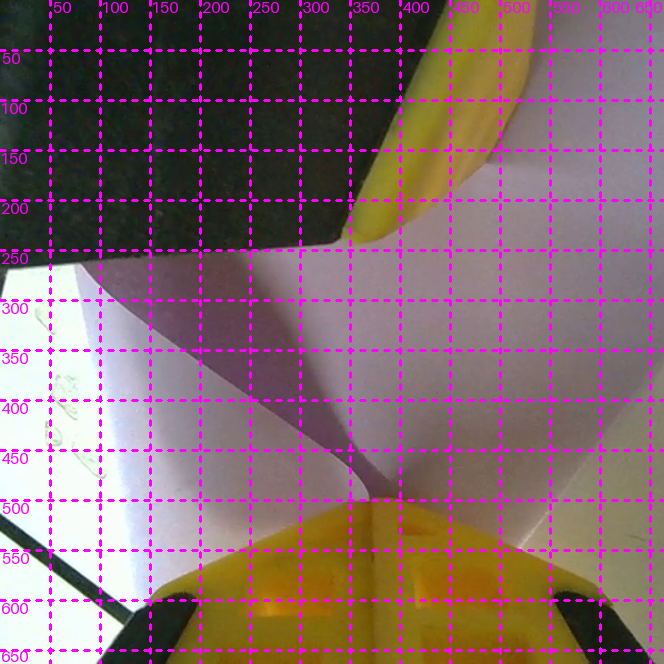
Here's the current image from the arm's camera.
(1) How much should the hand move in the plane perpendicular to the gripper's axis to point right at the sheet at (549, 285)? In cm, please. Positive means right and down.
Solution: +2.7, -3.8
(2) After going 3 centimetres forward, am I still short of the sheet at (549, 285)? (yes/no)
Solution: no
